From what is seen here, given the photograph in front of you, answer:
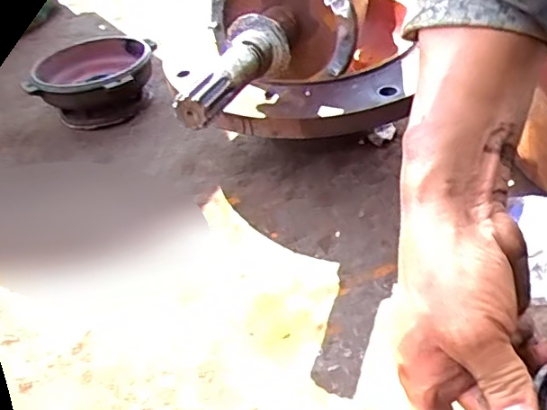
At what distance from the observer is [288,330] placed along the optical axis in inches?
20.32

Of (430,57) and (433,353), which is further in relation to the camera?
(430,57)

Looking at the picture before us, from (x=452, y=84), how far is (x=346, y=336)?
0.256 m

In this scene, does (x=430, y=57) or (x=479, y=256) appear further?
(x=430, y=57)

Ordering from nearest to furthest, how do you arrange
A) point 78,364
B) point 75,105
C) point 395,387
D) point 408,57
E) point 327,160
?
point 395,387
point 78,364
point 408,57
point 327,160
point 75,105

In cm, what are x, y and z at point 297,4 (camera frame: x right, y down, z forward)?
(2.4, -20.4, 57.8)

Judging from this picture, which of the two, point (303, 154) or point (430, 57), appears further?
point (303, 154)

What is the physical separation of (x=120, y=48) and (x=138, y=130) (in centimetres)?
16.1

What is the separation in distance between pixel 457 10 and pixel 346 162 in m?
0.386

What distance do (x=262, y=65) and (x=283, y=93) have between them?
2.42 inches

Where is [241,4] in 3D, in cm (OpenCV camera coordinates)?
(-3.4, -21.3, 60.2)

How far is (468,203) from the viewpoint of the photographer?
31.3cm

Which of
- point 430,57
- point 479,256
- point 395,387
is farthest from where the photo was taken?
point 395,387

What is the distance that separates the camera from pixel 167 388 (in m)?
0.480

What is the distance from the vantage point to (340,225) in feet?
2.021

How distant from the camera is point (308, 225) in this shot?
624mm

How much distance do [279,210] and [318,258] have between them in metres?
0.095

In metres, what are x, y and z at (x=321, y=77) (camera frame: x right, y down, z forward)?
(0.052, -0.137, 0.609)

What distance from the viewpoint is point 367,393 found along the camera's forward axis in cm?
45.5

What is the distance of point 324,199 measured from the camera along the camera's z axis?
66.5 centimetres

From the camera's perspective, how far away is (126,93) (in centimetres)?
81.7

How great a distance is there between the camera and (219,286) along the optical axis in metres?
0.567
